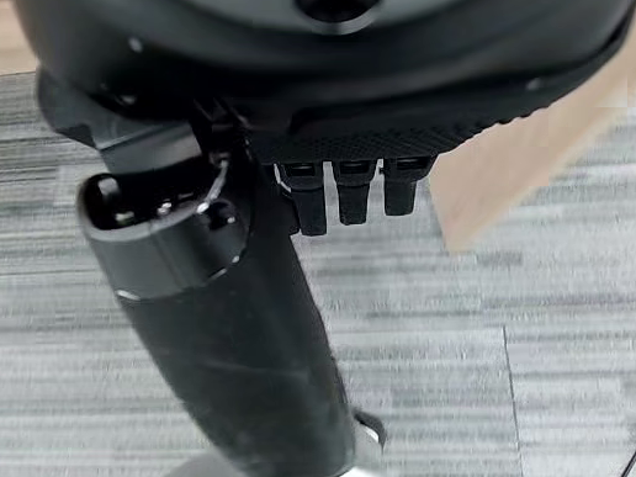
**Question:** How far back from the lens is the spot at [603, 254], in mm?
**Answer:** 577 millimetres.

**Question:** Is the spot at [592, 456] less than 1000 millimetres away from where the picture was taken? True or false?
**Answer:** True.

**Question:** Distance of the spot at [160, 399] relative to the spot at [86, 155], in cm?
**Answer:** 45.8 centimetres.

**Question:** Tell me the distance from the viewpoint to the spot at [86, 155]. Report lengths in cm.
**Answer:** 68.4 centimetres.

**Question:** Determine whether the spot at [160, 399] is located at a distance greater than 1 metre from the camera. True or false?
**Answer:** False.

